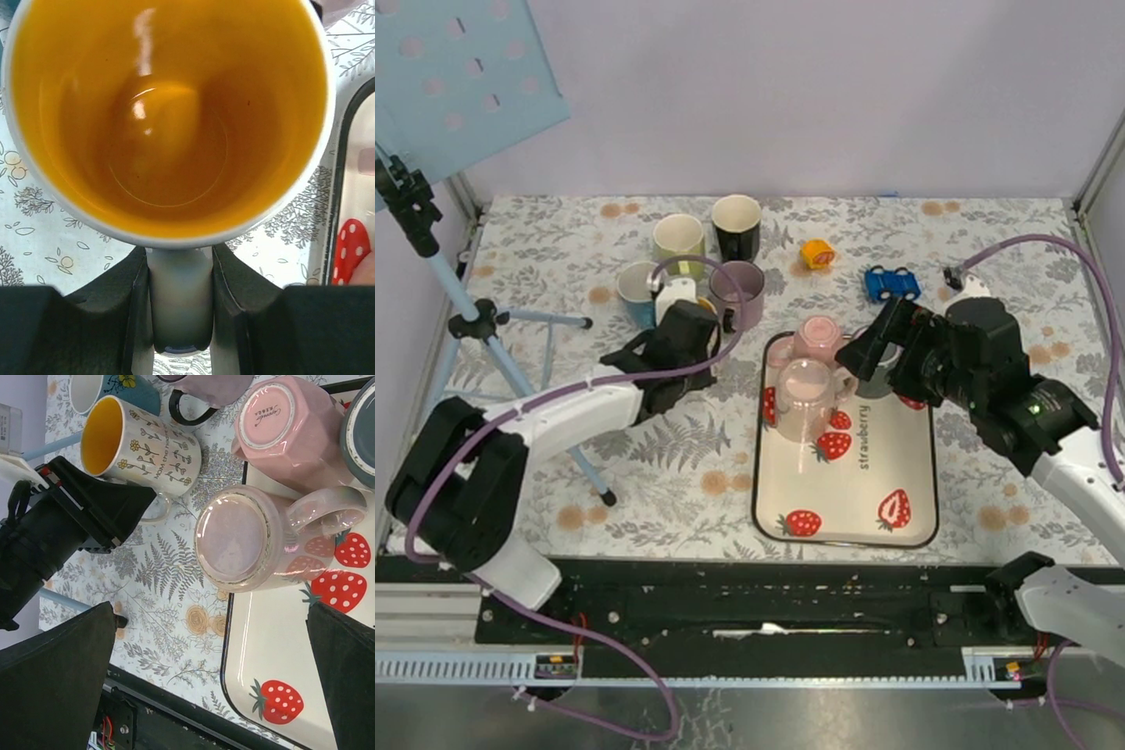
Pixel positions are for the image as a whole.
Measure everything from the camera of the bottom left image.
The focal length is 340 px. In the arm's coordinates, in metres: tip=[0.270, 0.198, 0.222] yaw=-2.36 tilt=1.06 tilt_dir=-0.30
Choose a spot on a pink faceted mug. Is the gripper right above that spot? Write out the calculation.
Pink faceted mug: at (285, 426)
Where the gripper would land: (361, 586)
Gap right in the image ≈ -0.017 m
Gap up in the image ≈ 0.118 m
Image right, in the arm's axes = (cos(yaw), sin(yaw)) = (cos(-2.36), sin(-2.36)) = (-0.710, -0.704)
Image up, in the arm's axes = (-sin(yaw), cos(yaw)) = (0.704, -0.710)
Move = gap right · image right + gap up · image up = -0.017 · (-0.710, -0.704) + 0.118 · (0.704, -0.710) = (0.095, -0.072) m
Goal = tip + move = (0.270, 0.198) + (0.095, -0.072) = (0.365, 0.126) m
Distance to move = √(0.095² + (-0.072)²) = 0.119 m
Lined up (within 0.02 m)? 0.119 ≥ 0.02, so no
